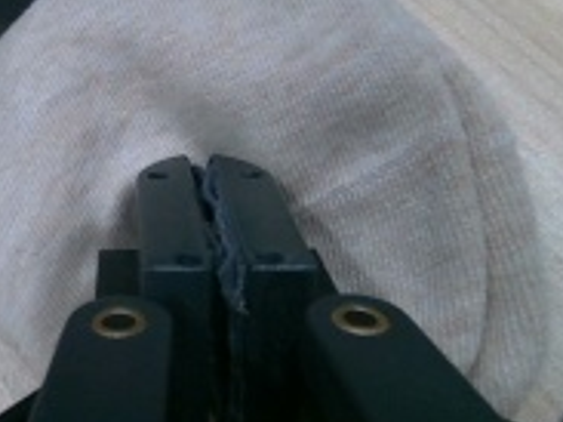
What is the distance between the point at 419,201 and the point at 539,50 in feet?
0.185

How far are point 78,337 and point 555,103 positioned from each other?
101 mm

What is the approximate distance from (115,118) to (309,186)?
0.091 feet

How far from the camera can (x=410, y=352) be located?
0.205ft

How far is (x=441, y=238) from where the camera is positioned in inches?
3.69

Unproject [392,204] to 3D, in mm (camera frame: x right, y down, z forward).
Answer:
(14, -1, 93)

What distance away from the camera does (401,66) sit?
9.1 cm

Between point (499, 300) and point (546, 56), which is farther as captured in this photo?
point (546, 56)

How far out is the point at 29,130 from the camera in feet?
0.288

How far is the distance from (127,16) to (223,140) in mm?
21

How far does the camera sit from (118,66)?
0.290 ft

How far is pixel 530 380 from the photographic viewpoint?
0.112 metres

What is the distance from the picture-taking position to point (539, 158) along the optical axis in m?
0.126

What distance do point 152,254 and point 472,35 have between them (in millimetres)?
89

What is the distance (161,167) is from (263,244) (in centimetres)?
2.4

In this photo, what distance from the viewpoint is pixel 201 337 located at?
0.068 metres

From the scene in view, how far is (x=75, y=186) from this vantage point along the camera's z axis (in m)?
0.089

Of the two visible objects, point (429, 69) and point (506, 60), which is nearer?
point (429, 69)

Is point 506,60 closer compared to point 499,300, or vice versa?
point 499,300

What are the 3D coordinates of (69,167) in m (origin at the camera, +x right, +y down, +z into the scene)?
(-0.029, -0.006, 0.088)

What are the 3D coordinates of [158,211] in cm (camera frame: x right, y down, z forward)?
(-1.5, 0.0, 7.8)
